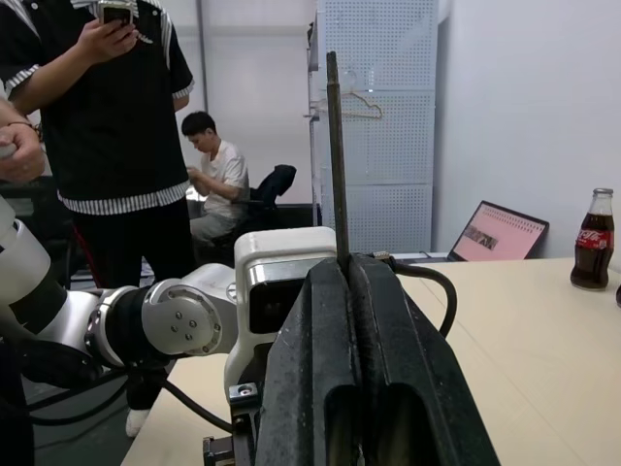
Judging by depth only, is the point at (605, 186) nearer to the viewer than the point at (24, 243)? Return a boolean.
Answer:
false
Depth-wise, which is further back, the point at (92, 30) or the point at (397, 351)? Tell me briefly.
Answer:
The point at (92, 30), it's more distant.
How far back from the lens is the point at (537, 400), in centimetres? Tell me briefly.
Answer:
Depth: 39.3 cm.
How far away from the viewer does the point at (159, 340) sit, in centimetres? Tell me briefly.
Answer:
It's roughly 28.5 cm from the lens.
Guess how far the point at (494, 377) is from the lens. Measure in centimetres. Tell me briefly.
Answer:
Around 43.2 cm.
